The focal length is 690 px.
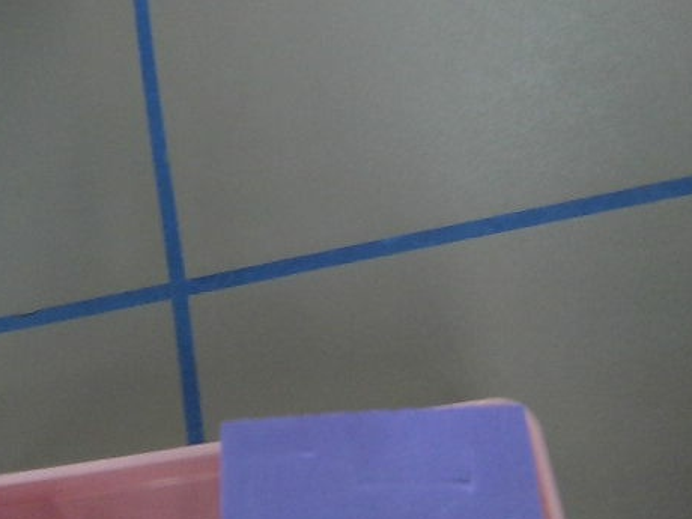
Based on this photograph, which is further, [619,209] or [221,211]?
[221,211]

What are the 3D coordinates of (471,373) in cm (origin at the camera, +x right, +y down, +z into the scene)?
(6.4, 5.8, 35.7)

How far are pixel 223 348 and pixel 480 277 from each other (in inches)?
5.68

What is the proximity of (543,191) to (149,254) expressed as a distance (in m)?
0.22

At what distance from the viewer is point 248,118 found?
0.41 metres

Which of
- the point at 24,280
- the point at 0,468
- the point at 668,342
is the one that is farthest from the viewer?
the point at 24,280

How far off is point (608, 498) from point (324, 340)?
0.16 meters

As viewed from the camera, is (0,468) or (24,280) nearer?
(0,468)

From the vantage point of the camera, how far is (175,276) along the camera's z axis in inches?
15.48

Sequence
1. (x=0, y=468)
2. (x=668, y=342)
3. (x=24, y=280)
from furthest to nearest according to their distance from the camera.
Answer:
(x=24, y=280) > (x=0, y=468) > (x=668, y=342)

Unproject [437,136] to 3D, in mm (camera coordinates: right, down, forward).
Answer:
(51, -70, 395)

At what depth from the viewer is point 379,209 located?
1.272 feet

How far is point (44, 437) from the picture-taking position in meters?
0.38

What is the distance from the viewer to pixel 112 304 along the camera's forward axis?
0.39 m

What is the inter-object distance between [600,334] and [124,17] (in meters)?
0.35

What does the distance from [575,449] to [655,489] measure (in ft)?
0.13

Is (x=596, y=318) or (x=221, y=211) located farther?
(x=221, y=211)

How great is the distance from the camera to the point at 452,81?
1.323 feet

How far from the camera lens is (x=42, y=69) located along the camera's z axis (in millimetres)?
445

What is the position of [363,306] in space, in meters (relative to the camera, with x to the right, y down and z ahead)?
(0.009, 0.025, 0.375)

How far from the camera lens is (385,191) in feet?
1.28

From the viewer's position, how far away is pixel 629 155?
0.38m
